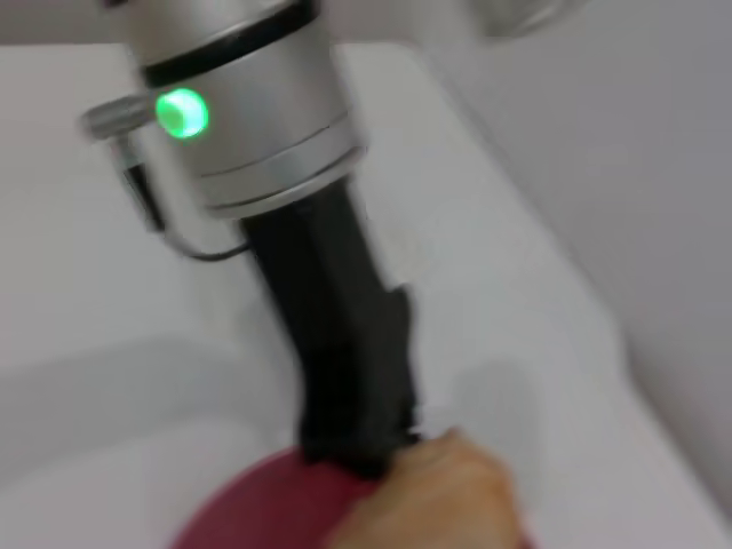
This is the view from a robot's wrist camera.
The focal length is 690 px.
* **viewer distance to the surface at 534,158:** 54.9 centimeters
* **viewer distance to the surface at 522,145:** 56.1 centimeters
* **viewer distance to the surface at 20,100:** 50.0 centimeters
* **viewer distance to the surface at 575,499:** 38.6 centimeters
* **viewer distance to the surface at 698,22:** 39.6 centimeters
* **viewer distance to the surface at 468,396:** 41.5 centimeters
